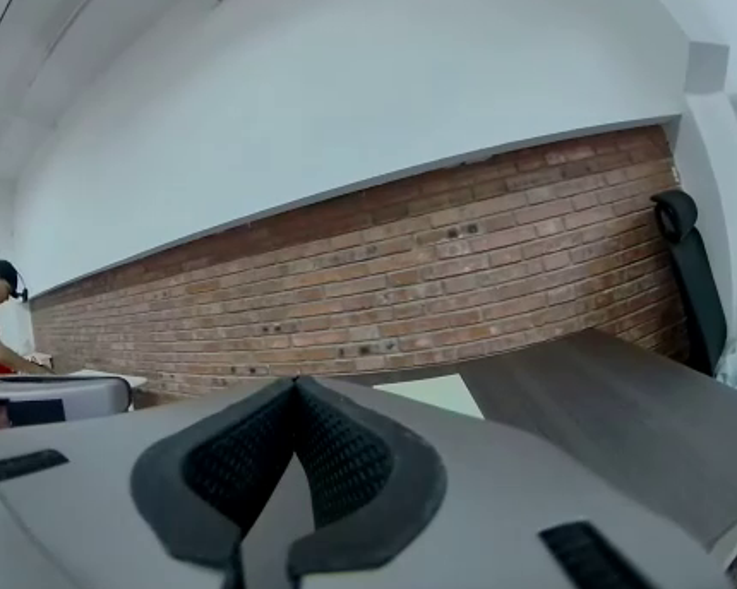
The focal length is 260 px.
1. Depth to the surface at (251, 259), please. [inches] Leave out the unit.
39.7
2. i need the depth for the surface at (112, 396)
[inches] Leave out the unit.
4.0
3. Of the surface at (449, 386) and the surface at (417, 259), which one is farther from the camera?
surface at (417, 259)
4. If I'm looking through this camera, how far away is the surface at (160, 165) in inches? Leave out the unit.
34.0
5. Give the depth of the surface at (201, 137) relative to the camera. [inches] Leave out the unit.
32.4
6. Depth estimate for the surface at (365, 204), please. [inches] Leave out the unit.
36.4
